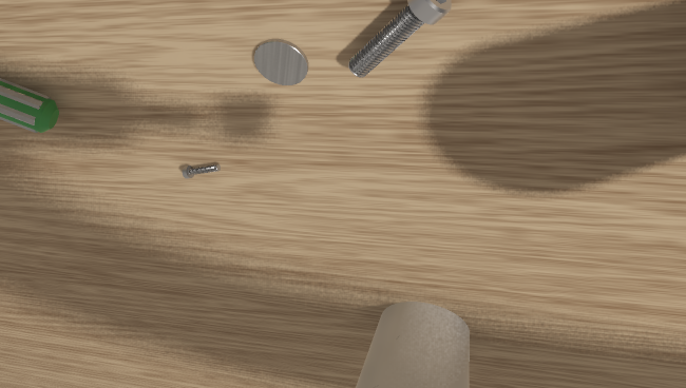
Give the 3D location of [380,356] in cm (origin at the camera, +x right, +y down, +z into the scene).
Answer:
(1.8, 7.7, 34.0)

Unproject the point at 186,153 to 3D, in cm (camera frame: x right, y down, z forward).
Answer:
(-6.9, -1.8, 30.8)

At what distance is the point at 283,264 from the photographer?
1.177 feet

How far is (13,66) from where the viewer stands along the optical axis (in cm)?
29.1

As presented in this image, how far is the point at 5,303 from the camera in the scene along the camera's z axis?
0.485m

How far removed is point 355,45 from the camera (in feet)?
0.790

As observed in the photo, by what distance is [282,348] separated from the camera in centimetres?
43.2

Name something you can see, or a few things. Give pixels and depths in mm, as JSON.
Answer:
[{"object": "bolt", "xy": [412, 17], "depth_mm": 215}, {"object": "coin", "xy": [281, 62], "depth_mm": 252}, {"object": "cup", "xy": [414, 369], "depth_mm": 328}]

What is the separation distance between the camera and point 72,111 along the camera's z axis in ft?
0.998

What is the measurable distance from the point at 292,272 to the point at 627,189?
16.8cm

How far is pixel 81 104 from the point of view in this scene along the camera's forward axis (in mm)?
299

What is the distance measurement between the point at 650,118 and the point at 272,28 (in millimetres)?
129

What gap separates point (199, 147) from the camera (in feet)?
0.992
